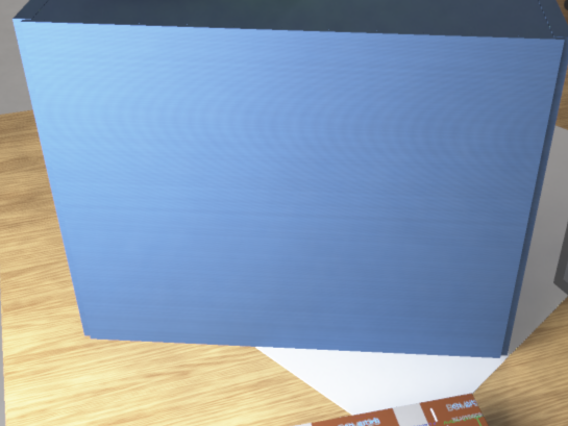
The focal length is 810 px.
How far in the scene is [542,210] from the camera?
2.919 feet

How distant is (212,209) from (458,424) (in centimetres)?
25.3

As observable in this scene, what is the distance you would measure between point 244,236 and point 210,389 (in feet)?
0.457

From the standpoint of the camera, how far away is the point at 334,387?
2.261 ft

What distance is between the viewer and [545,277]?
799 millimetres

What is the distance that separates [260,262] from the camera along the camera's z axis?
67.2 centimetres

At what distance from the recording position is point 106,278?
69.8 centimetres

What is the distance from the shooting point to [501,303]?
0.674 meters

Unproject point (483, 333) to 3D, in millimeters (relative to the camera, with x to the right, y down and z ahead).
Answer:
(173, 105, 696)

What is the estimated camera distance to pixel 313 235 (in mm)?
650

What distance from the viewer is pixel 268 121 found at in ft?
1.941

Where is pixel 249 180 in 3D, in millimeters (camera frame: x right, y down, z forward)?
(-26, -25, 624)

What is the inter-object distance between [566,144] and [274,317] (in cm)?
50.1

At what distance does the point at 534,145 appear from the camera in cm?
58.2

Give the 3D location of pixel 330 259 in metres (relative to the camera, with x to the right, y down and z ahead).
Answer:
(0.038, 0.038, 0.663)

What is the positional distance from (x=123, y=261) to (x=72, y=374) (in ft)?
0.372

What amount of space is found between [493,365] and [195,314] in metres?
0.266
